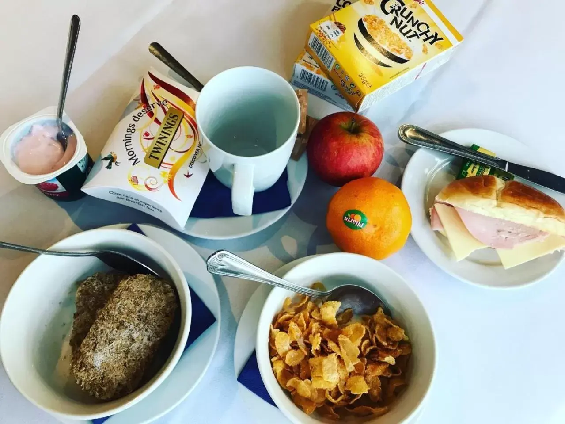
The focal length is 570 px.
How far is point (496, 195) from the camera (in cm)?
50.1
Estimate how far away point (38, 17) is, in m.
0.546
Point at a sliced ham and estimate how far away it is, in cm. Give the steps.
Location: (492, 229)
Opposite edges: (430, 216), (543, 239)
Span in the image = √((543 - 430)² + (239 - 216)²) = 115 px
True span ≈ 10.2 cm
Depth = focal length · true span / span in the image = 570 · 10.2 / 115 = 50.6 cm
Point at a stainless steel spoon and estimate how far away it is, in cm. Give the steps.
Location: (262, 276)
Opposite edges: (206, 261), (389, 308)
Span in the image = √((389 - 206)² + (308 - 261)²) = 189 px
True span ≈ 14.9 cm
Depth = focal length · true span / span in the image = 570 · 14.9 / 189 = 44.9 cm
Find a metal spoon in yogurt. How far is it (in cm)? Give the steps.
Location: (67, 77)
Opposite edges: (62, 147), (75, 14)
Span in the image = √((75 - 62)² + (147 - 14)²) = 134 px
True span ≈ 10.7 cm
Depth = focal length · true span / span in the image = 570 · 10.7 / 134 = 45.5 cm
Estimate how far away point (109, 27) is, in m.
0.568
